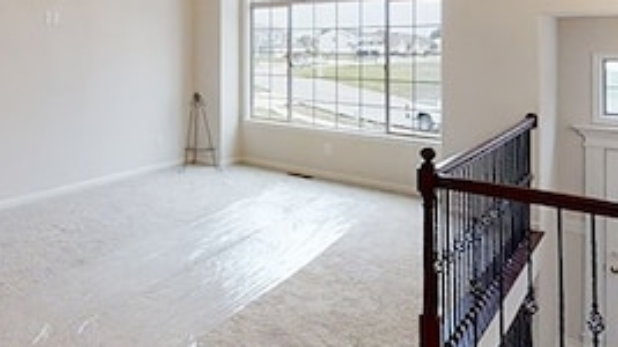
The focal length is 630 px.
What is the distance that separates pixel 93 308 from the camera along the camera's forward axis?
3.70 metres

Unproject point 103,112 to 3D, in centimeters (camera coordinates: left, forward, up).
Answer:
(216, 634, 62)

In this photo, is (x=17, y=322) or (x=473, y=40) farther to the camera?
(x=473, y=40)

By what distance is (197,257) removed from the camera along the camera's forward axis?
4650 millimetres

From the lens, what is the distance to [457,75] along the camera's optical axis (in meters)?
6.08

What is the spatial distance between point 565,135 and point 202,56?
12.5ft

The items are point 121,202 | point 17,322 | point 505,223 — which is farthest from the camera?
point 121,202

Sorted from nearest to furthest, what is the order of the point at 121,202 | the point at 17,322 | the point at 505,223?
the point at 17,322
the point at 505,223
the point at 121,202

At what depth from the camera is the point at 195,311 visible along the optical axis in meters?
3.80

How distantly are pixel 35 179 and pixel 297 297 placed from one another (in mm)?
2990

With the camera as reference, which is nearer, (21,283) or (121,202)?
(21,283)

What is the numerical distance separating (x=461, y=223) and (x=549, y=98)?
2.74m

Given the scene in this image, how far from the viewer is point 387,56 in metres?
7.11

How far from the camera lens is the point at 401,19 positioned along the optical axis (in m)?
6.95

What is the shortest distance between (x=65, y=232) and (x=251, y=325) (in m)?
2.03

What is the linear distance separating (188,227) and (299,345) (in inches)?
79.1

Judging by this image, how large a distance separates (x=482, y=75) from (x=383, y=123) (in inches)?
58.4

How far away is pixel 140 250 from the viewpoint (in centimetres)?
467

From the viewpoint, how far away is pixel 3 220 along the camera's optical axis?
505cm

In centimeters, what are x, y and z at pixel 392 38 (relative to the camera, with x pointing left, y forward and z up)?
(-82, 705, 146)

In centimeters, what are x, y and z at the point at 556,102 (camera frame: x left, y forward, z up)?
(-205, 625, 67)

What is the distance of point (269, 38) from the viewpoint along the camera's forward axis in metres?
7.79

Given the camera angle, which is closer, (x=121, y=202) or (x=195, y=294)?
(x=195, y=294)
